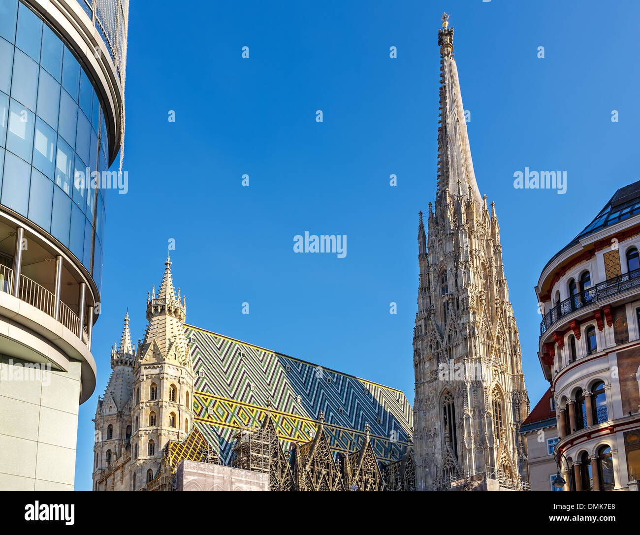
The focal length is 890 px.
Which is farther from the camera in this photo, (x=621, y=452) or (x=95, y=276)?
(x=95, y=276)

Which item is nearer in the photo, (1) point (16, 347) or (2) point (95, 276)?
(1) point (16, 347)

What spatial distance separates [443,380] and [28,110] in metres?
52.5

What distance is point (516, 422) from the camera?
236 ft

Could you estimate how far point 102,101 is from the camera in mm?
31547

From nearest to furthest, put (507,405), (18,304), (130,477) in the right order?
1. (18,304)
2. (130,477)
3. (507,405)

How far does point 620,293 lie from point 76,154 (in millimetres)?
17507

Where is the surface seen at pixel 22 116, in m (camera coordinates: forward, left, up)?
(25.98, 8.68, 4.41)

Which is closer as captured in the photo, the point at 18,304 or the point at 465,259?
the point at 18,304

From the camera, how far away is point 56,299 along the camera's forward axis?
26109 millimetres

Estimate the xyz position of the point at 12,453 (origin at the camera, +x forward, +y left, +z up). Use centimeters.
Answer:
(2506, 866, -522)

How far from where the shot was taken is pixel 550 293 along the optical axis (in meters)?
31.8

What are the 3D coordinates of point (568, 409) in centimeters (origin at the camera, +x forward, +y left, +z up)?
(2819, -787, -449)

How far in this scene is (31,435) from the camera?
25.7m

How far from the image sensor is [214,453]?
2474 inches

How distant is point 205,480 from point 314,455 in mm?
15266

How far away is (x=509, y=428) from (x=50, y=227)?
5223cm

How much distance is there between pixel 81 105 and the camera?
96.5 ft

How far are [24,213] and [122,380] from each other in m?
46.4

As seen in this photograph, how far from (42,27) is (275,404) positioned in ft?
169

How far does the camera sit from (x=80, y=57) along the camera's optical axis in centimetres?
2942

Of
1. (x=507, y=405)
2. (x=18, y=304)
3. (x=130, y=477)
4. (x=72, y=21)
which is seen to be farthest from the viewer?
(x=507, y=405)

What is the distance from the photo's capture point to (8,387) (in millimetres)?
25281
